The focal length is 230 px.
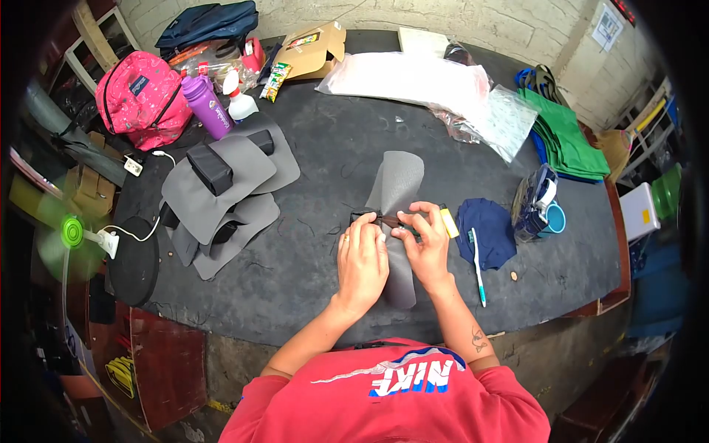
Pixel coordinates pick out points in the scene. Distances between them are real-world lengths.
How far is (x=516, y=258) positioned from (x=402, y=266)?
0.357 metres

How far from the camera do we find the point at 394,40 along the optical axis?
0.804 m

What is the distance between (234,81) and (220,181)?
280 mm

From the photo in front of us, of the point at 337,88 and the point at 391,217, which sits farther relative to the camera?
the point at 337,88

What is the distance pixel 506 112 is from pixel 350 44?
0.655m

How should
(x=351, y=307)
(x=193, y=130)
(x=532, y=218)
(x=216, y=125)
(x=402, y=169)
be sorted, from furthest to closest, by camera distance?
(x=193, y=130), (x=216, y=125), (x=532, y=218), (x=402, y=169), (x=351, y=307)

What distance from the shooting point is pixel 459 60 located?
1.872 ft

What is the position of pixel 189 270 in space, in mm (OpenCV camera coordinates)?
(-413, 129, 468)

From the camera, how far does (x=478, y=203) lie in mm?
496

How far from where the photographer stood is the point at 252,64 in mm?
623

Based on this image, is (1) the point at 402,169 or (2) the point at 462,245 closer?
(1) the point at 402,169

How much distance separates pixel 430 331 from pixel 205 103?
77.5cm

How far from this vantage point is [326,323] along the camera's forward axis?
0.999 ft

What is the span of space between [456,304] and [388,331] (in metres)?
0.168

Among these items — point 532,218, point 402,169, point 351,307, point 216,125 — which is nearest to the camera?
point 351,307

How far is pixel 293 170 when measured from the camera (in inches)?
21.19

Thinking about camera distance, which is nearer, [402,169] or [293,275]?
[402,169]

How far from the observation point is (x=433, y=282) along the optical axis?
31.8 centimetres

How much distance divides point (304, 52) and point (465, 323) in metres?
0.818

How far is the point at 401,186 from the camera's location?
1.107 feet

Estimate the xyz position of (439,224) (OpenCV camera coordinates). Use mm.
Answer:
(134, 7, 323)

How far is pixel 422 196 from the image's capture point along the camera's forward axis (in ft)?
1.703

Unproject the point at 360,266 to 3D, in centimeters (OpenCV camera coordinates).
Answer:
(1.4, 6.0, 29.0)
